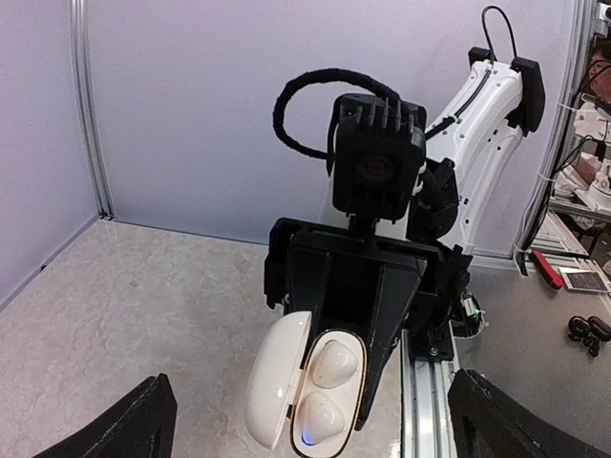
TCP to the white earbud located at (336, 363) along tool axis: 1.9 cm.
